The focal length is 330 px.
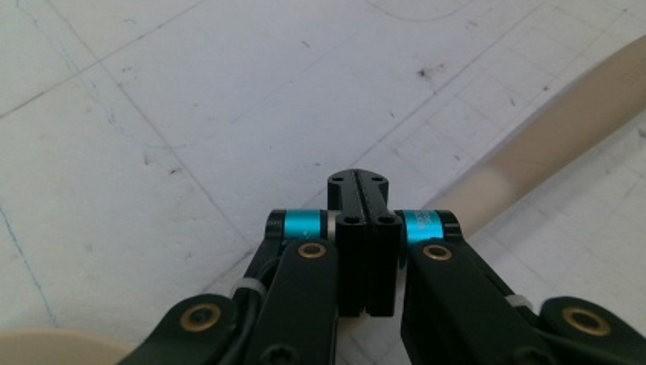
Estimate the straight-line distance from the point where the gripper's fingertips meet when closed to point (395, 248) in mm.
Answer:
41

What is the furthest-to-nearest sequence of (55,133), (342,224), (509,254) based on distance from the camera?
(55,133) → (509,254) → (342,224)

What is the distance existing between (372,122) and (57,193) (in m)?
0.129

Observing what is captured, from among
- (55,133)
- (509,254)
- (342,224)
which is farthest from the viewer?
(55,133)

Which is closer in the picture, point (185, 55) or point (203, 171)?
point (203, 171)

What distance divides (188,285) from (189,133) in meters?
0.063

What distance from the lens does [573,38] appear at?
15.4 cm

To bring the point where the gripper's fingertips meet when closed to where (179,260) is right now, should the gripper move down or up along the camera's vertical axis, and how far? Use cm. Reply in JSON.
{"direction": "down", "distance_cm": 2.0}

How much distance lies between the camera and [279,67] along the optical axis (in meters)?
0.153

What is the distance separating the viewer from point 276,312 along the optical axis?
0.052 meters

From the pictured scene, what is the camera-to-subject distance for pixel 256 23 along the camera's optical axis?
0.545ft

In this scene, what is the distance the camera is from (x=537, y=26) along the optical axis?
158 mm

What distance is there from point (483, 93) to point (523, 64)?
0.026 metres

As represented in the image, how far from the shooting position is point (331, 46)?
0.158 m

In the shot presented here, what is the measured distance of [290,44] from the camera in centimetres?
15.9

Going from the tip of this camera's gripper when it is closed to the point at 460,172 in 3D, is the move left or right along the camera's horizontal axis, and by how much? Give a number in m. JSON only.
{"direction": "right", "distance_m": 0.043}

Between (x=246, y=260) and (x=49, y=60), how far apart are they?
0.476ft

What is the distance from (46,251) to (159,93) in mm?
77

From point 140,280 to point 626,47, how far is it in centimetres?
22.5

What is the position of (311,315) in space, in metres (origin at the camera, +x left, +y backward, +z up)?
(0.002, -0.052, -0.021)

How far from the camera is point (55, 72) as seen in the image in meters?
0.157

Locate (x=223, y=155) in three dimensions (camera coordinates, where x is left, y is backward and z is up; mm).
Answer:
(41, -134, 11)

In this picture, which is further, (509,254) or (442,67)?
(442,67)

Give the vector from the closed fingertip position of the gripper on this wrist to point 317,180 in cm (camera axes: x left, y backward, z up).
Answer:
(1.2, -1.4, 0.8)

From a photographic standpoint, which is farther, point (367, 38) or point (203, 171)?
point (367, 38)

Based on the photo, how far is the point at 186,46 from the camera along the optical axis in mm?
161

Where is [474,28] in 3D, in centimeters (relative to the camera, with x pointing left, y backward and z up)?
(-7.3, -15.9, 7.5)
